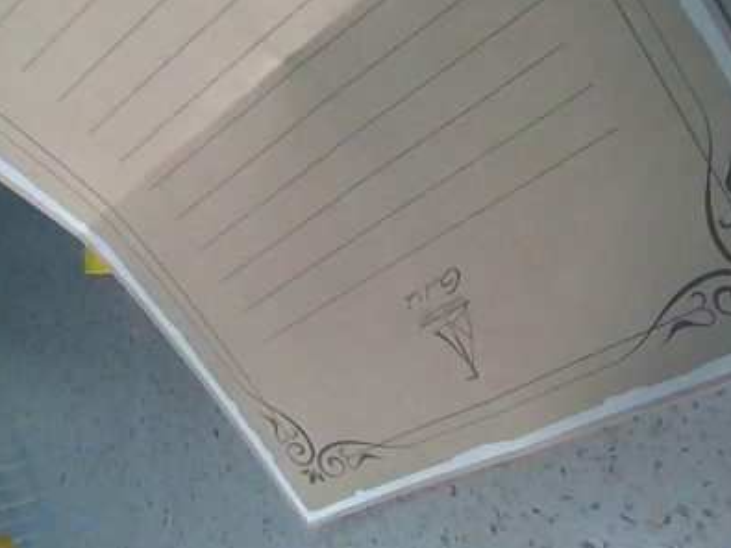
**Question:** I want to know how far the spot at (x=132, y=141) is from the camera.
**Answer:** Along the camera's viewing axis, the spot at (x=132, y=141) is 24.0 centimetres out.

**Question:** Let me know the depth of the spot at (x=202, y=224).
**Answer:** Relative to the camera, the spot at (x=202, y=224) sits at a depth of 25.3 centimetres.

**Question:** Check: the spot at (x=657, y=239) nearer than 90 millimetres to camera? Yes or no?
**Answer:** no

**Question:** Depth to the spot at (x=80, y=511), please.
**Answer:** The distance between the lens and the spot at (x=80, y=511) is 43.2 centimetres.

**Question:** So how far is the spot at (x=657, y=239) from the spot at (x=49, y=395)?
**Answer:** The spot at (x=49, y=395) lies at a distance from the spot at (x=657, y=239) of about 39.3 centimetres.

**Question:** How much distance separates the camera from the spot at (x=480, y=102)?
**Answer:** Seen from the camera, the spot at (x=480, y=102) lies at a depth of 20.5 centimetres.

